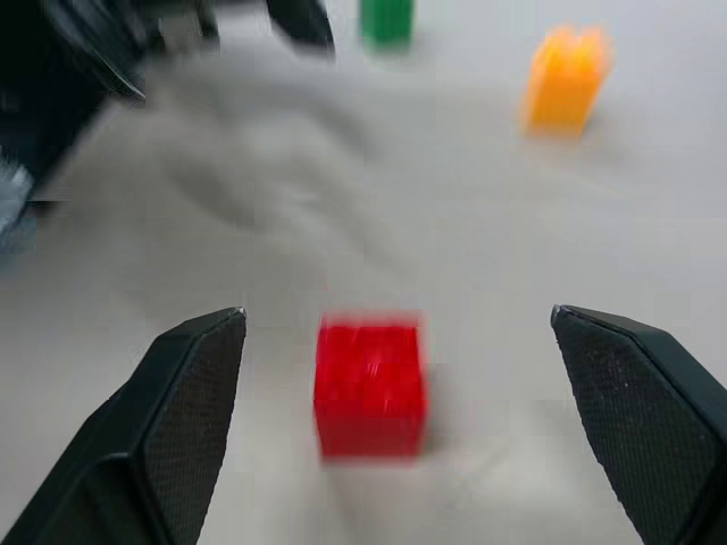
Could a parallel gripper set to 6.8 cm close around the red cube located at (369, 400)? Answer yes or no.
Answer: yes
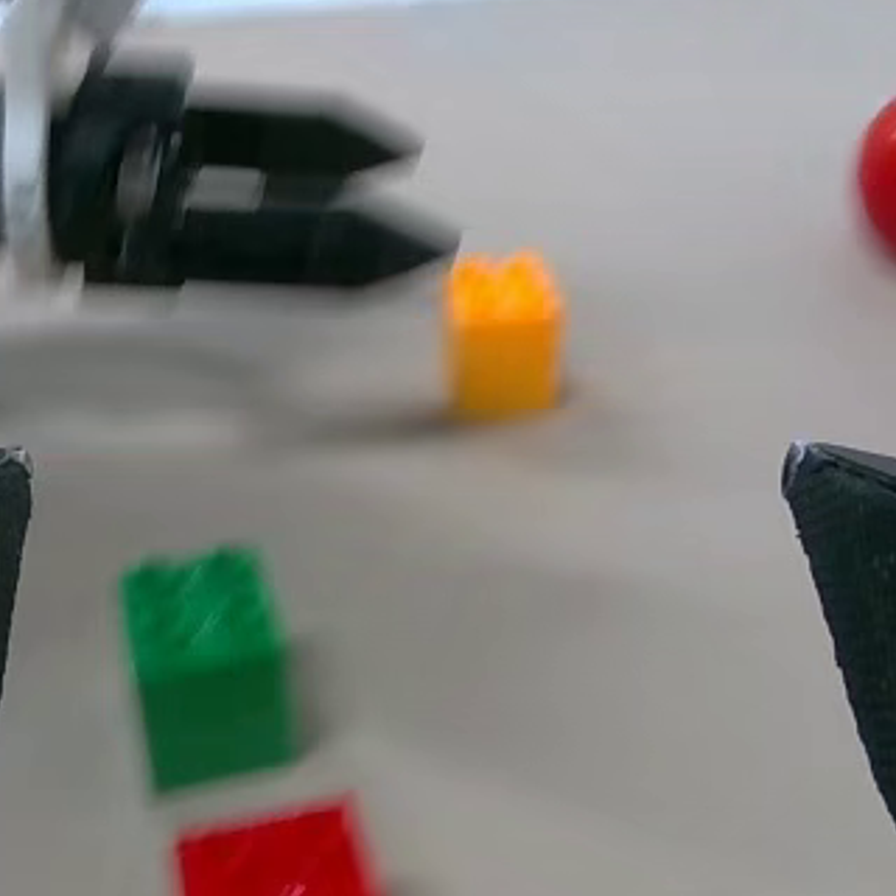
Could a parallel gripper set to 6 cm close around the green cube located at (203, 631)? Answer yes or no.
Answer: yes
